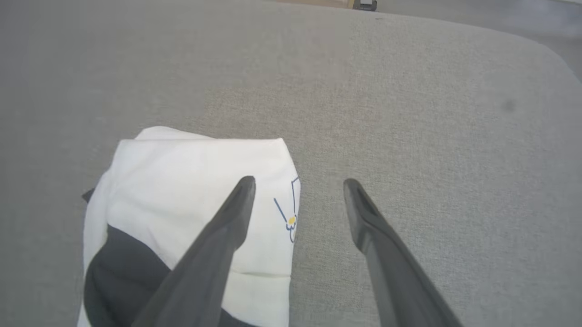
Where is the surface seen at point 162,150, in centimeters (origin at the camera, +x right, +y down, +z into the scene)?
(-10.4, -1.0, 18.0)

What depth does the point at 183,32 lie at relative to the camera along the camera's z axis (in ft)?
0.989

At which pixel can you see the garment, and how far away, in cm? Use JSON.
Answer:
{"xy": [195, 172], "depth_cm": 17.4}

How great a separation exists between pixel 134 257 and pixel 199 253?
0.132m

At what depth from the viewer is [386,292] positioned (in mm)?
63

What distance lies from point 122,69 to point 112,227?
220 mm

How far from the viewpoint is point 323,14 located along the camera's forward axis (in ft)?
1.052

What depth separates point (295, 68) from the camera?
0.275 metres

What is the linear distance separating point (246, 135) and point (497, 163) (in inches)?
10.55

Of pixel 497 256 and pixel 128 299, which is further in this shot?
pixel 497 256

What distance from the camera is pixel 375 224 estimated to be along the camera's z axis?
0.079 metres

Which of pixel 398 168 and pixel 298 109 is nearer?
pixel 398 168

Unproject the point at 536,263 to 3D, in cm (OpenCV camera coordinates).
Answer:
(23.1, 9.5, 19.9)

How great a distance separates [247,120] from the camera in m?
0.248

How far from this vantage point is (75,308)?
0.200 meters

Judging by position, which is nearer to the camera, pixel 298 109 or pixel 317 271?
pixel 317 271

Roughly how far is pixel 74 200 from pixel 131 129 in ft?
0.306

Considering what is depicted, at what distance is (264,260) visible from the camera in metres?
0.167
